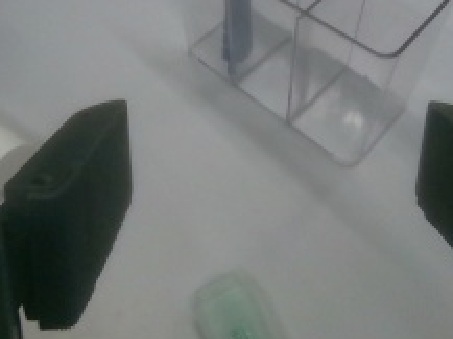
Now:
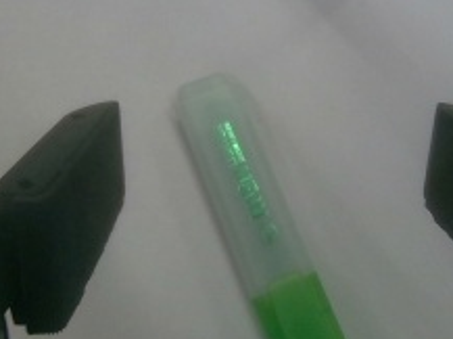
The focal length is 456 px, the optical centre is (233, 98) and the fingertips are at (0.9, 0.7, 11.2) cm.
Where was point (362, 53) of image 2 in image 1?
[359, 234]
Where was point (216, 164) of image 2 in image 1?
out of view
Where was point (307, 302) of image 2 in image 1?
out of view
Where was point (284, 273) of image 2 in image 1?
out of view
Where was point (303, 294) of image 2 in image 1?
out of view
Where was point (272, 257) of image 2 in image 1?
out of view
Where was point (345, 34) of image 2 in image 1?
[342, 216]
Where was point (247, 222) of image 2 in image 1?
out of view
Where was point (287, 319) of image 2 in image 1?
out of view
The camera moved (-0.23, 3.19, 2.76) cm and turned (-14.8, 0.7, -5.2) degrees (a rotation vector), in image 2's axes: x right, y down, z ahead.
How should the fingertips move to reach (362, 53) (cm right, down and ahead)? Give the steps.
In image 1: (359, 234)
Lens distortion: small
Corrected for the turn = (359, 234) rotated by (14.8, -0.7, 5.2) degrees = (341, 122)
Shift in y = 122 - 53 = 69 px
Pixels from centre = 122 - 98 = 24 px
Depth = (focal length · move down - pixels from centre · move ahead) / shift = (456 · 3.19 - 24 · 2.76) / 69 = (1454.64 - 66.24) / 69 = 1388.4 / 69 = 20.1 cm
Right of the camera = (x - centre x) · depth / focal length = (362 - 233) · 20.1 / 456 = 5.7 cm
Down from the camera = (y - centre y) · depth / focal length = (53 - 98) · 20.1 / 456 = -2.0 cm
From the fingertips = (right, down, depth) - fingertips = (5.7, -2.0, 20.1) - (0.9, 0.7, 11.2) = (4.8, -2.7, 8.9) cm
Between the fingers? no
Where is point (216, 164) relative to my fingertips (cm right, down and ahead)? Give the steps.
In image 1: out of view, so can't triangulate
Estimated depth ≈ 16.4 cm
Right of the camera = (x - centre x) · depth / focal length = (216 - 233) · 16.4 / 456 = -0.6 cm
Down from the camera = (y - centre y) · depth / focal length = (164 - 98) · 16.4 / 456 = 2.4 cm
From the fingertips = (right, down, depth) - fingertips = (-0.6, 2.4, 16.4) - (0.9, 0.7, 11.2) = (-1.5, 1.7, 5.2) cm
Between the fingers? no
